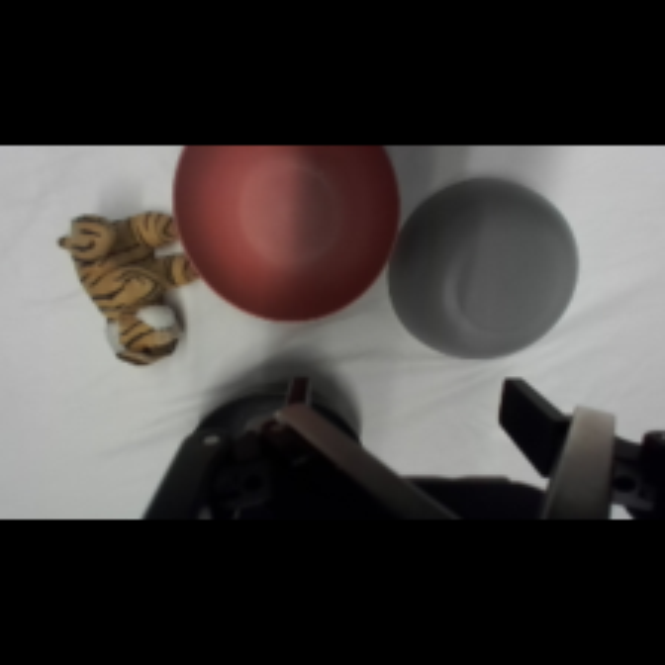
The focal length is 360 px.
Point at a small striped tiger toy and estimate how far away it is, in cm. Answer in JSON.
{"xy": [126, 286], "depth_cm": 28.5}
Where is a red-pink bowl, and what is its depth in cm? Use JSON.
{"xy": [286, 224], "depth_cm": 33.1}
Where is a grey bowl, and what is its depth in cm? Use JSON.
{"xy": [482, 268], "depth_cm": 29.1}
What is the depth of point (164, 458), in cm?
39.8
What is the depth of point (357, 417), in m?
0.40
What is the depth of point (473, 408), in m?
0.40
